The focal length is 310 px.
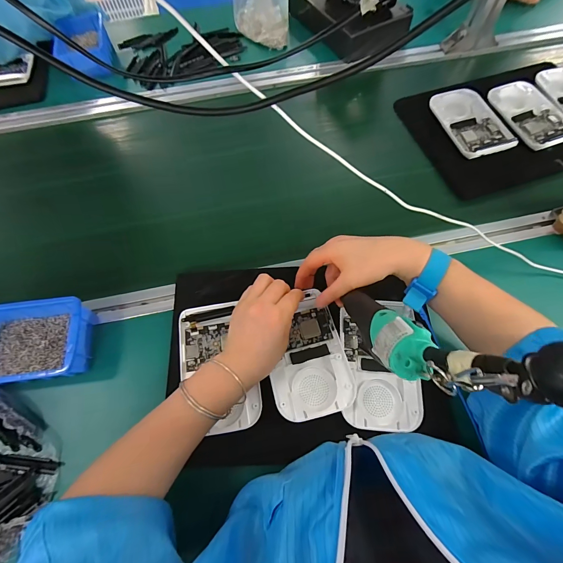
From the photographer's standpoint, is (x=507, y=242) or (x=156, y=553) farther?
(x=507, y=242)

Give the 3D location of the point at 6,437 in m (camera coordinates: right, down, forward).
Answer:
(-0.344, 0.195, 0.382)

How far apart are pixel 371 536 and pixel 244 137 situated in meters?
0.73

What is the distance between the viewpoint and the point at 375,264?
34.6 cm

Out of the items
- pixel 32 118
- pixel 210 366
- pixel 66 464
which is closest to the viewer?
pixel 210 366

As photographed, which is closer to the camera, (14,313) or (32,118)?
(14,313)

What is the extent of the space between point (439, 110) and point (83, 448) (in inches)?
30.23

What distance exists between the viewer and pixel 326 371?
0.38 metres

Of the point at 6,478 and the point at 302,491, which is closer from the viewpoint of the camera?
the point at 302,491

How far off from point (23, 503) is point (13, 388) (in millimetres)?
136

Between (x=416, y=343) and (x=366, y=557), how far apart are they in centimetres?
15.5

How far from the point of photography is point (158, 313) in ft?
1.55

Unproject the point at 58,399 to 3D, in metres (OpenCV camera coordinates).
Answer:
(-0.292, 0.155, 0.399)

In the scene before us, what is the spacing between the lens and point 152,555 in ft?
0.72

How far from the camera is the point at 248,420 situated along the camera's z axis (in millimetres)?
363

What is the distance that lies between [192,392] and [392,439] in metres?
0.21

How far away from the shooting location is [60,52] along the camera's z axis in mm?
626

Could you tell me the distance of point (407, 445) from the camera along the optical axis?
11.48 inches

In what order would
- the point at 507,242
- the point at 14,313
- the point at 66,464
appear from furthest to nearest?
1. the point at 507,242
2. the point at 14,313
3. the point at 66,464

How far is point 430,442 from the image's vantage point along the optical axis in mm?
287

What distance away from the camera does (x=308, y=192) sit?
71.3 centimetres

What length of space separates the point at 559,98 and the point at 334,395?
2.215 feet

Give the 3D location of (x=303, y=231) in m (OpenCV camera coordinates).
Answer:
(0.054, -0.122, 0.745)
